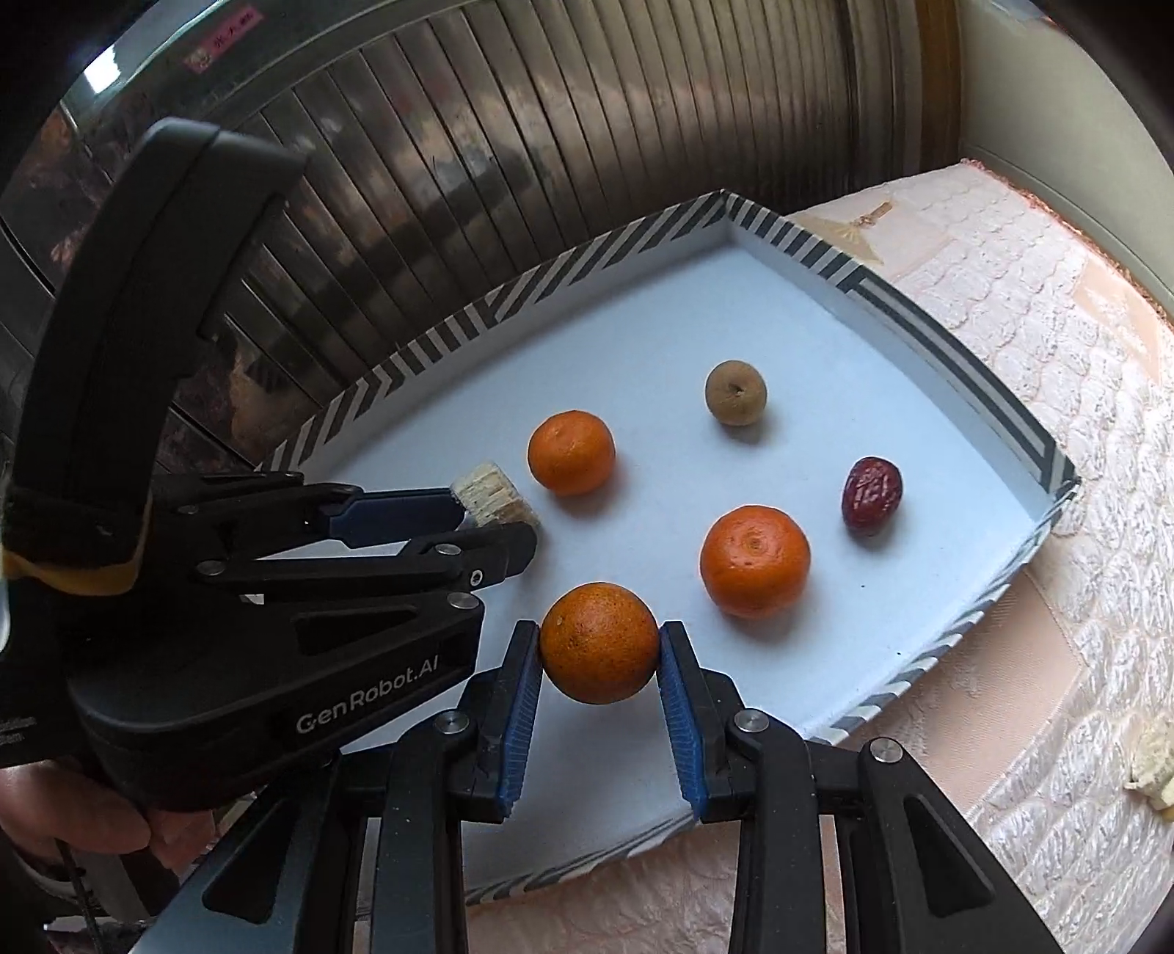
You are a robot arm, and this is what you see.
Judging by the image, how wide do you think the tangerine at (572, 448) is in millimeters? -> I'd say 31 mm.
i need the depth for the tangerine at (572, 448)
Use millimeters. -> The depth is 155 mm.
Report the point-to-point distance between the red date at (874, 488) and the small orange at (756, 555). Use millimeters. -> Just about 50 mm.
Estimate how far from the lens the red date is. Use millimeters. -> Close to 125 mm.
